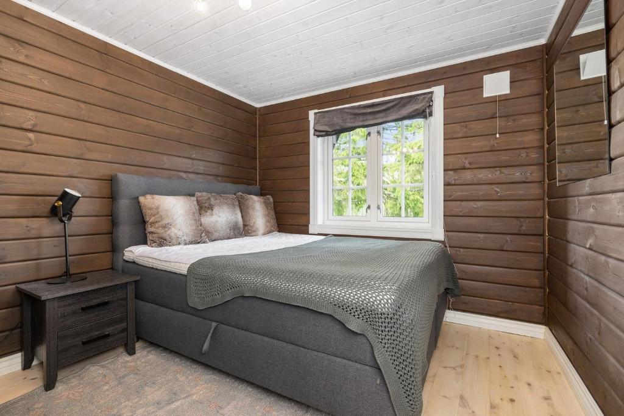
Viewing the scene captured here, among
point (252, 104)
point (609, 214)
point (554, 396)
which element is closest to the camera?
point (609, 214)

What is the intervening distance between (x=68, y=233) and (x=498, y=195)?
10.9ft

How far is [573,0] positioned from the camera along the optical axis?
1831 mm

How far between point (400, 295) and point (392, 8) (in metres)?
1.90

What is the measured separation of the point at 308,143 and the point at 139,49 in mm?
1830

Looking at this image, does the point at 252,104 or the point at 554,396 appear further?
the point at 252,104

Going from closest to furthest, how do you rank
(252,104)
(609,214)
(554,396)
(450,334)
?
(609,214), (554,396), (450,334), (252,104)

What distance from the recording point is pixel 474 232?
268 centimetres

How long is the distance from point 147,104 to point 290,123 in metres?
1.56

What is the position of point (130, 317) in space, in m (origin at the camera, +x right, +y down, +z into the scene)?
(-1.22, 0.74, 2.05)

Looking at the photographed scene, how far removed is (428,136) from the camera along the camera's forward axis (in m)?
2.96

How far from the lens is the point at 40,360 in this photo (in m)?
1.79

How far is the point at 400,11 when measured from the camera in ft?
6.87

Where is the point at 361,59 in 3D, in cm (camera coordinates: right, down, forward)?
(45, -136, 279)

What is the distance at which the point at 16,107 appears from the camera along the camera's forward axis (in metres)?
1.91

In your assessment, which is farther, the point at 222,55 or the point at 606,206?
the point at 222,55

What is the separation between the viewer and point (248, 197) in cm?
334

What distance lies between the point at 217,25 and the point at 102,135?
3.99ft

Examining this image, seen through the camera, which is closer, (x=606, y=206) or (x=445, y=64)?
(x=606, y=206)

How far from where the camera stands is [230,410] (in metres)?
1.49

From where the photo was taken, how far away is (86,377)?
5.87 ft

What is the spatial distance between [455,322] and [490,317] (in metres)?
0.29

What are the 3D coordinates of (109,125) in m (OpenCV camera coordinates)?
(-1.59, -0.65, 2.41)
